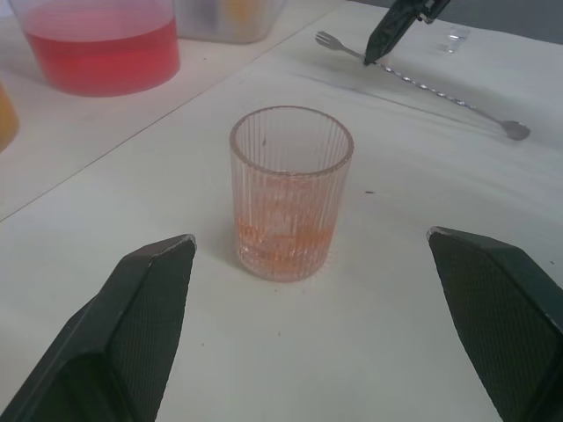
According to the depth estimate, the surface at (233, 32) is 491 mm from the camera.
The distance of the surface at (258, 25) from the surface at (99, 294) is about 510 mm.
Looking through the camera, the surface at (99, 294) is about 65 mm away.
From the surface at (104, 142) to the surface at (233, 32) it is 257 mm.
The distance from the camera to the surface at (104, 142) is 349 mm.
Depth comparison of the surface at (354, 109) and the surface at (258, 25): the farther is the surface at (258, 25).
